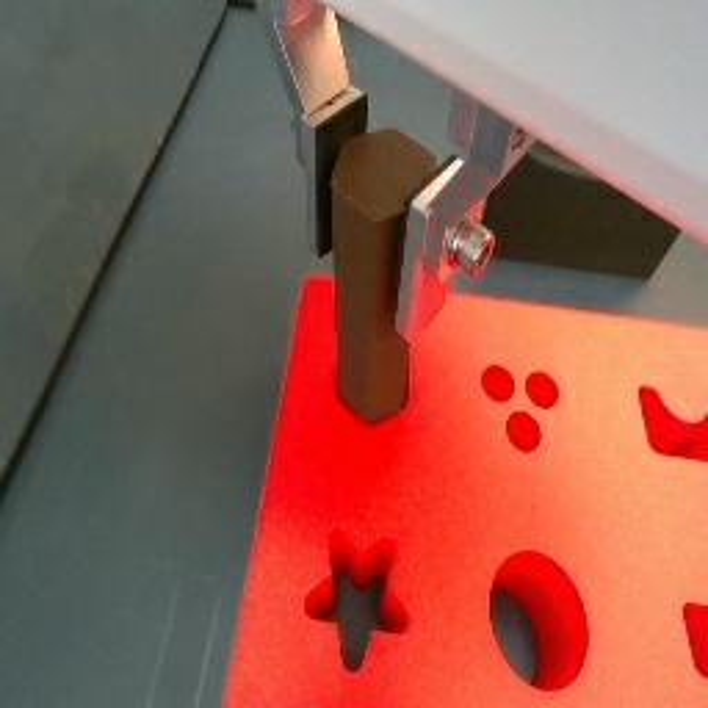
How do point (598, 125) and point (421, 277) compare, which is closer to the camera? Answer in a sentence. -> Point (598, 125) sits closer.
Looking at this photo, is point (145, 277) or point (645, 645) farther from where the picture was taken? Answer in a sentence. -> Point (145, 277) is deeper.
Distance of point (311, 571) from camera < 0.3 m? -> yes
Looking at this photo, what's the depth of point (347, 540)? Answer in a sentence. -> It's 0.175 m away.
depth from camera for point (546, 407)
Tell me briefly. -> Depth: 0.211 m.
